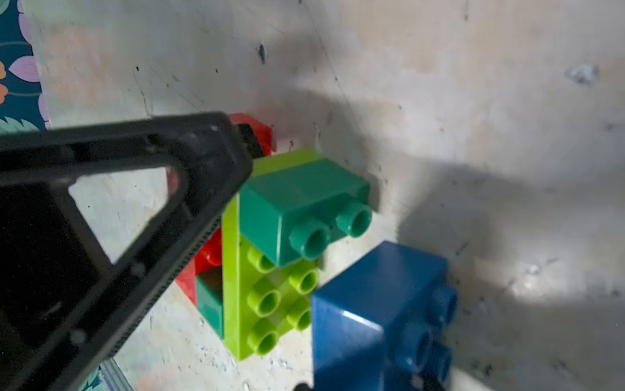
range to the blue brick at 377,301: 0.082 metres
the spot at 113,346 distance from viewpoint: 0.105 metres
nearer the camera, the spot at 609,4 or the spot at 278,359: The spot at 609,4
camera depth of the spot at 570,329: 0.076 metres
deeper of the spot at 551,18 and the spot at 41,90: The spot at 41,90
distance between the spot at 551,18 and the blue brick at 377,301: 0.061 metres
